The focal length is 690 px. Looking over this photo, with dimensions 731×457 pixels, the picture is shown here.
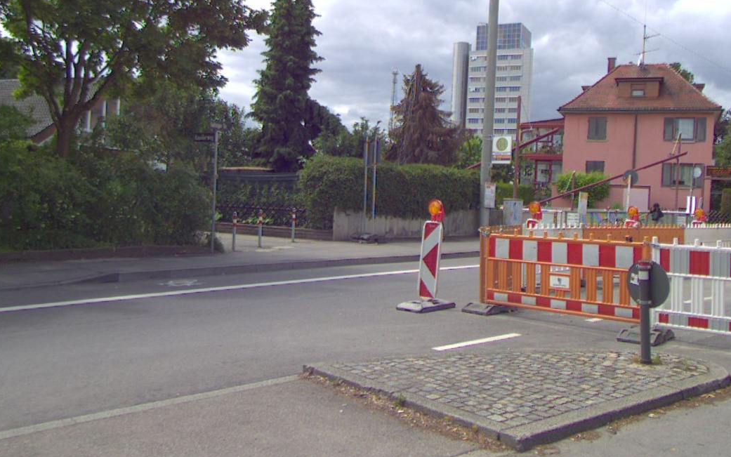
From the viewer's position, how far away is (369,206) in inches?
850

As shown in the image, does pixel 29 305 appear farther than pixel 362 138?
No

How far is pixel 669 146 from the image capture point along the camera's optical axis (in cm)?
4593

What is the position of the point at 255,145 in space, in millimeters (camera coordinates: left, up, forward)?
(4215, 3026, 25945)

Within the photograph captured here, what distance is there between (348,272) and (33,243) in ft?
19.8

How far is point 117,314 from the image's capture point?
26.7 ft

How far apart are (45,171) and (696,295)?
451 inches

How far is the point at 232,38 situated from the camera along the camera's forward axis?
14.5 m

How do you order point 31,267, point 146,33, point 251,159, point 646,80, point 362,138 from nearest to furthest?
point 31,267 < point 146,33 < point 362,138 < point 251,159 < point 646,80

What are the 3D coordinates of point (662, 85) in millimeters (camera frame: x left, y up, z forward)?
(-19884, 9295, 47298)

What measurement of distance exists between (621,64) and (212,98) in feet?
114

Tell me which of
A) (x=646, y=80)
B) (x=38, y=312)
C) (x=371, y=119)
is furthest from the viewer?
(x=646, y=80)

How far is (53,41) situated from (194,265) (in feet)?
25.8

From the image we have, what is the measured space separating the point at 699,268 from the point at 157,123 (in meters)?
20.9

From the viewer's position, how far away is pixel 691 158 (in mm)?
45391

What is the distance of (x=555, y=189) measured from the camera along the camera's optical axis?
41.7 meters

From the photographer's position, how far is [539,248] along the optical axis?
8.96 m

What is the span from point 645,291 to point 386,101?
21.6m

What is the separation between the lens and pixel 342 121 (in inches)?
984

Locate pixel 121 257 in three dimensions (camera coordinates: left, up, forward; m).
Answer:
(4.64, -0.54, 12.92)

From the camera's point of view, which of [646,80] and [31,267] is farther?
[646,80]

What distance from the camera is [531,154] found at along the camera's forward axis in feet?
173

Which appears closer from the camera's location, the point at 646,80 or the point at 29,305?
the point at 29,305
